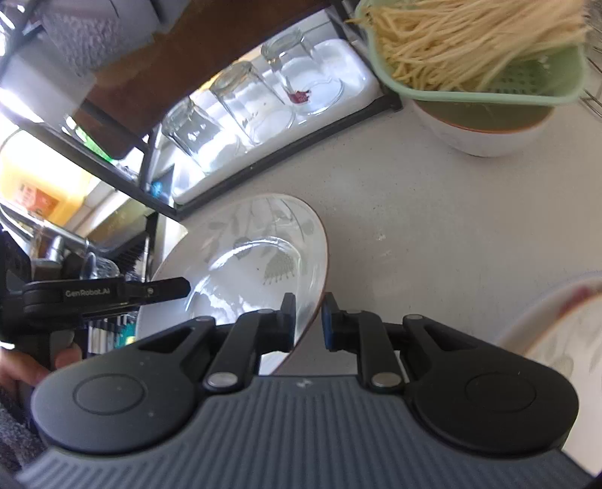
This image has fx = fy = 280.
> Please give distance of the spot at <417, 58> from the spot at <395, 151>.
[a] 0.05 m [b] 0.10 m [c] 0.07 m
[b] 0.10 m
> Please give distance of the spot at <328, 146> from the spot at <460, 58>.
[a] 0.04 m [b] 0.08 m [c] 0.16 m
[c] 0.16 m
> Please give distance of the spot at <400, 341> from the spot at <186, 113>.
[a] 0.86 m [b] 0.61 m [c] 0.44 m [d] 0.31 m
[d] 0.31 m
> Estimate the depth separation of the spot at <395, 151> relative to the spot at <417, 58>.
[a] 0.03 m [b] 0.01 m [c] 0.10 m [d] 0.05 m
[c] 0.10 m
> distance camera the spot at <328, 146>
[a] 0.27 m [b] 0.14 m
[a] 0.27 m
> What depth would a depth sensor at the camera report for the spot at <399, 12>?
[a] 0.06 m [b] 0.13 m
[b] 0.13 m
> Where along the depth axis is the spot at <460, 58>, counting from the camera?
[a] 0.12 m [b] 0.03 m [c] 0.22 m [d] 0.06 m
[a] 0.12 m
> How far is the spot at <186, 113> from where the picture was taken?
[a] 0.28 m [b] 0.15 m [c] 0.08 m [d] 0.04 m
[a] 0.28 m
